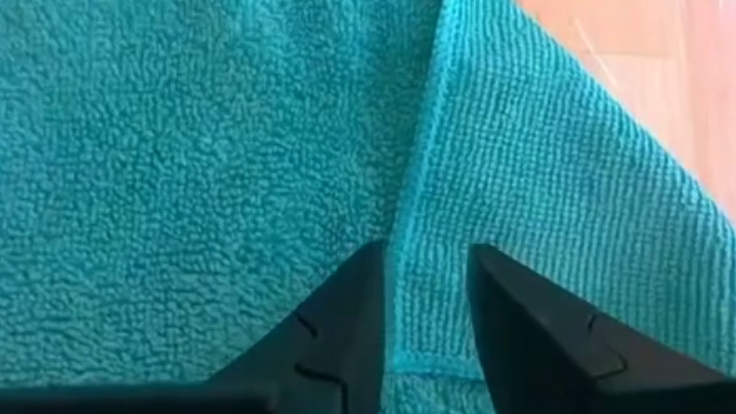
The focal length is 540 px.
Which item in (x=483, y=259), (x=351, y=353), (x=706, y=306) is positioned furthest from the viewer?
(x=706, y=306)

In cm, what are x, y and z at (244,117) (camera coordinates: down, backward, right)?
(-2.1, -12.5, -2.8)

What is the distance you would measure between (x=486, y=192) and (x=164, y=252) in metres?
0.07

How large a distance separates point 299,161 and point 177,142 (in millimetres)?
27

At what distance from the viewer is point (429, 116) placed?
4.96 inches

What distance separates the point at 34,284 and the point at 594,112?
0.13 m

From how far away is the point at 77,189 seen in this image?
4.71 inches

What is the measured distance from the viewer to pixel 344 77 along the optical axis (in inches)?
4.99

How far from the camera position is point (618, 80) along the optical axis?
138mm

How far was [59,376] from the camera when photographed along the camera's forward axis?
0.12 metres

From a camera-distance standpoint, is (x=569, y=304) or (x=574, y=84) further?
(x=574, y=84)

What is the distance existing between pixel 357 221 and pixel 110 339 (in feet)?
0.19

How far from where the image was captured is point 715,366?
0.382 ft

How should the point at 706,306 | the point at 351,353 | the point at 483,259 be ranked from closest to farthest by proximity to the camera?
the point at 351,353, the point at 483,259, the point at 706,306

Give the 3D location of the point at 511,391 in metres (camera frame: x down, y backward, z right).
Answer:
(0.028, -0.084, 0.022)

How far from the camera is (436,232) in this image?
0.405 feet

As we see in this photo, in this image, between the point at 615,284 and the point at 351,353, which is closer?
the point at 351,353

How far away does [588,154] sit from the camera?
0.13 metres

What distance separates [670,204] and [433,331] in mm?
62

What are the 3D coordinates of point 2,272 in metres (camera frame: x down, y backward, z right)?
(0.014, -0.116, -0.076)

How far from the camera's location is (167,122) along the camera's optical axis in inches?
4.85

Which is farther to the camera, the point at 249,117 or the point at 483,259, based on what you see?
the point at 249,117

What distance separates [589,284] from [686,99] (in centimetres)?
6.0
